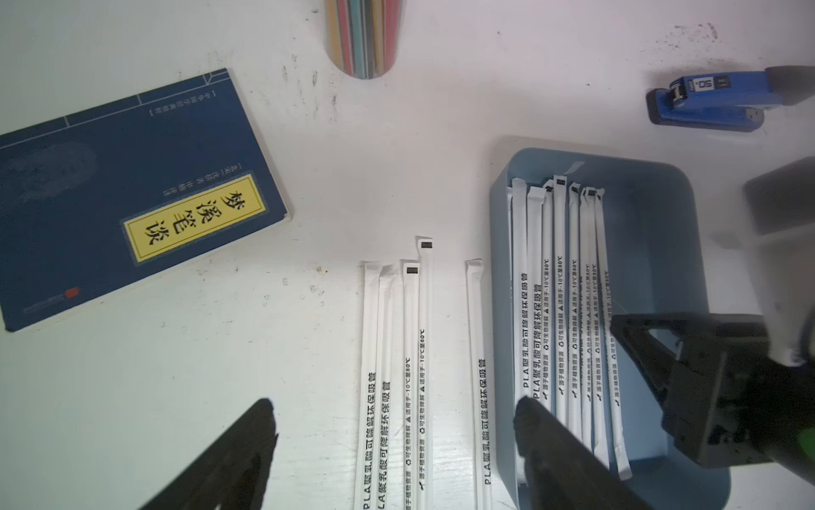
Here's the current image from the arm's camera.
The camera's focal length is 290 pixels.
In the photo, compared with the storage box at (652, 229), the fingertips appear lower.
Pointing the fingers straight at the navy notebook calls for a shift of 19.6 cm left and 3.6 cm up.
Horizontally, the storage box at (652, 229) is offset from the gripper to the right.
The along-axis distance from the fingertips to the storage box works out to 20.2 cm.
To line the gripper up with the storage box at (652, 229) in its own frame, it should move 25.0 cm right and 2.2 cm down.
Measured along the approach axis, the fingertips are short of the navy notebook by 14.5 cm.
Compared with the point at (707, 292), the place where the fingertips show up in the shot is lower.
